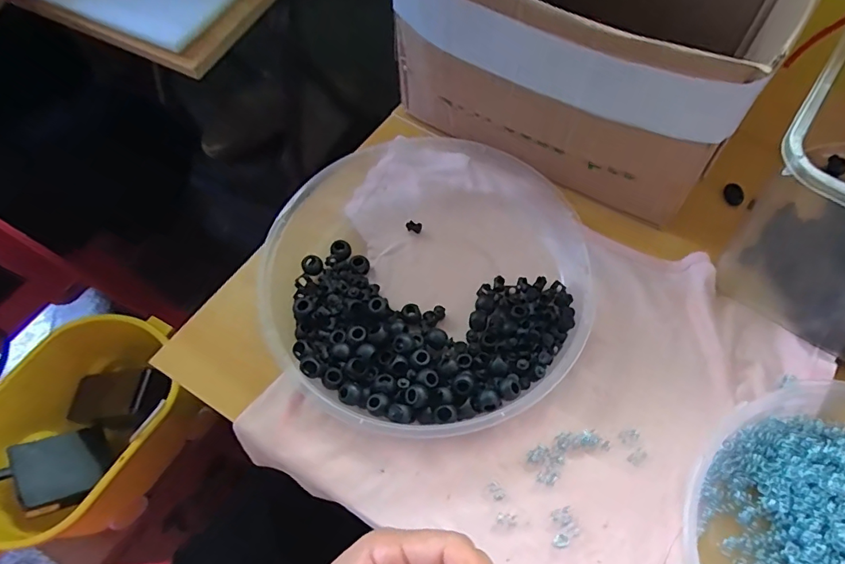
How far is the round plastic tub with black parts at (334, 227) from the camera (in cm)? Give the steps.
Edge pixels: (257, 291), (593, 293)
Actual size ≈ 25.7 cm
Size in pixels = sqrt((593 - 257)^2 + (293 - 291)^2) = 336 px
Focal length ≈ 450 px
Distance = focal length * actual size / size in pixels = 450 * 25.7 / 336 = 34.4 cm
